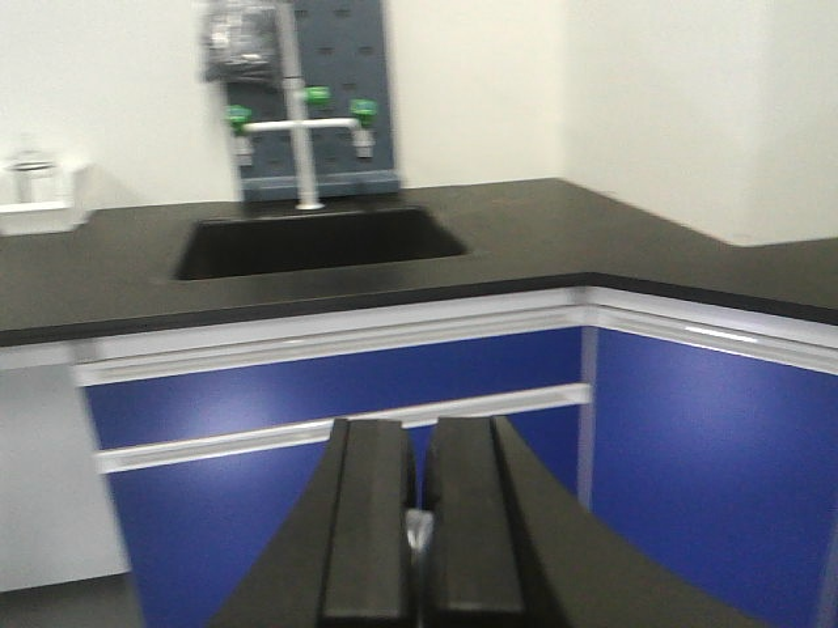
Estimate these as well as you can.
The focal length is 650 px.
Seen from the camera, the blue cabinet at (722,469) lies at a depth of 38.5 inches.
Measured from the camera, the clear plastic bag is 55.3 inches away.
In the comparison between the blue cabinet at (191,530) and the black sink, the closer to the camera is the blue cabinet.
